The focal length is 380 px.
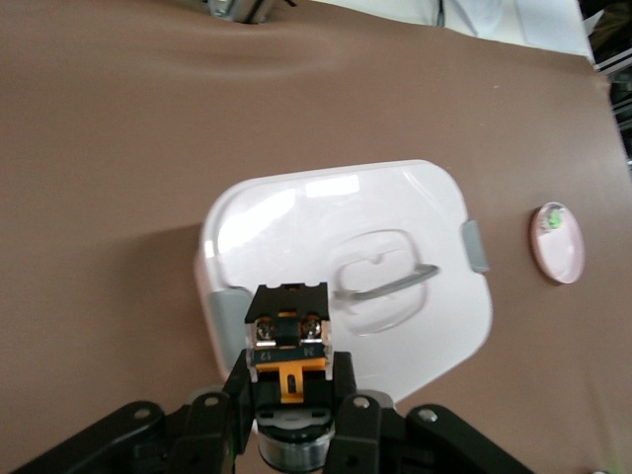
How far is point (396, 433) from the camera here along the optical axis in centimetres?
11.0

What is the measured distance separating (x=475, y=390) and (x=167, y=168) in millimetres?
589

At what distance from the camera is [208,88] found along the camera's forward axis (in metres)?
0.478

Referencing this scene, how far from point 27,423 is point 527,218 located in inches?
34.07

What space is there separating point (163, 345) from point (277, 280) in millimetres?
173

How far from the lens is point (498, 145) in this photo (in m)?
0.789

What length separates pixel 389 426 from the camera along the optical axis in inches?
4.46

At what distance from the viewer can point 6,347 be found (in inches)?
13.34

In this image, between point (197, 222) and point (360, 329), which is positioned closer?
point (360, 329)

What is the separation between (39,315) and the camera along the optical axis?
354 millimetres

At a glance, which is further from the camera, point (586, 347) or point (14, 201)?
point (586, 347)

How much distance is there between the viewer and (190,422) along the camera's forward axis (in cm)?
10.8

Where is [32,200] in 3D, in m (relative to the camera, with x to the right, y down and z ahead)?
(-0.277, -0.039, 0.365)

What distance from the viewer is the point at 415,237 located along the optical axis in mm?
416

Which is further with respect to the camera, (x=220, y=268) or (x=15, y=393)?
(x=15, y=393)

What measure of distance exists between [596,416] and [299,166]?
33.31 inches

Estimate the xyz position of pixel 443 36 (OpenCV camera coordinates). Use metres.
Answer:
(0.247, -0.407, 0.753)

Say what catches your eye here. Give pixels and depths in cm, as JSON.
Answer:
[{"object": "switch", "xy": [288, 341], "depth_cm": 13.0}, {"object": "white box", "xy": [296, 222], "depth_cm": 34.2}]
